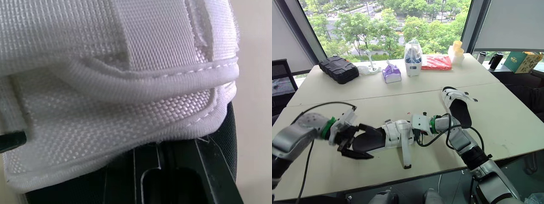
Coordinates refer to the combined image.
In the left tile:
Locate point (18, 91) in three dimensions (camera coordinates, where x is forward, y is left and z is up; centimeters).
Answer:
(6.4, 3.0, 0.3)

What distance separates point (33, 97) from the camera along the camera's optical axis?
2.50 inches

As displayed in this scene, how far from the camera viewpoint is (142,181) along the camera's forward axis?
58 mm

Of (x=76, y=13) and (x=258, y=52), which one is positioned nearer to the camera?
(x=76, y=13)

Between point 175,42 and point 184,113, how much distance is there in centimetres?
1.8

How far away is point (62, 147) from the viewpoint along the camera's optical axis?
64 mm

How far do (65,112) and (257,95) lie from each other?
123 mm

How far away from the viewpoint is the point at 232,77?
7.0 cm

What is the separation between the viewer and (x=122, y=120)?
6.2cm

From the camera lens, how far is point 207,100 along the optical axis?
66 mm

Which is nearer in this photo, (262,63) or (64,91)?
(64,91)

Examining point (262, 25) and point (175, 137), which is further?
point (262, 25)

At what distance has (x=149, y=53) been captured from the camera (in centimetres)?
5.8

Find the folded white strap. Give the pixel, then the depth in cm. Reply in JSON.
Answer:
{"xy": [98, 42], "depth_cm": 5.5}

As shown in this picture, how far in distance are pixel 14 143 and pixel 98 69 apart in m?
0.030

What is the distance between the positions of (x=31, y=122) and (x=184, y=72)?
4.1 centimetres

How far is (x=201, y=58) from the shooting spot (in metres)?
0.064

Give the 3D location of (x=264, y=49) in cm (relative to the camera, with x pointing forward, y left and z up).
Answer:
(16.3, -8.5, 3.5)
